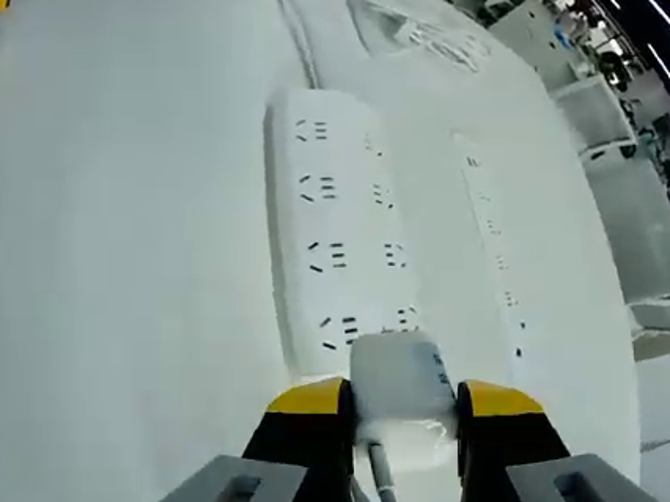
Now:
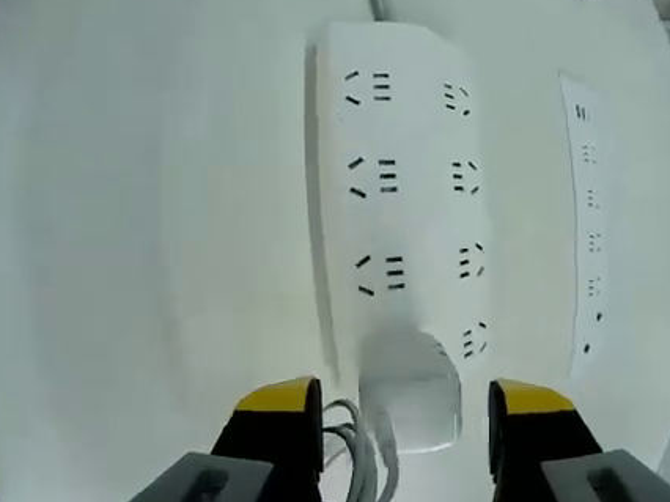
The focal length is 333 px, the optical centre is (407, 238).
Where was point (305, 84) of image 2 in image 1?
[264, 132]
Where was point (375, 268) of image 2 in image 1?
[322, 250]
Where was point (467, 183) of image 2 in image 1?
[388, 199]
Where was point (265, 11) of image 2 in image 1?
[233, 77]
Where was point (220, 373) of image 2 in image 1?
[195, 360]
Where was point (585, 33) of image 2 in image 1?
[472, 100]
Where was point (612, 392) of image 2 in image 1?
[560, 398]
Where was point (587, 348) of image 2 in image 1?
[519, 352]
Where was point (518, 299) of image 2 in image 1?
[444, 304]
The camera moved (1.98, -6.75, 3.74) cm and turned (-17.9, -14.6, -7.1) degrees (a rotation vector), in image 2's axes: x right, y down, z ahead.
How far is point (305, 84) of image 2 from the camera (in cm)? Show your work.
Same point in image 1: (264, 132)
Lens distortion: too large to triangulate
Depth ≈ 16.1 cm
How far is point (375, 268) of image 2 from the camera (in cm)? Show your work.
Same point in image 1: (322, 250)
Lens distortion: small
Corrected for the turn = (322, 250) rotated by (17.9, 14.6, 7.1) degrees = (413, 139)
Disparity in y = 139 - 268 = -129 px
Pixels from centre = 139 - 238 = -99 px
Depth = (focal length * move down - pixels from centre * move ahead) / disparity = (333 * (-6.75) - (-99) * 3.74) / (-129) = (-2247.75 - (-370.26)) / (-129) = -1877.49 / (-129) = 14.6 cm
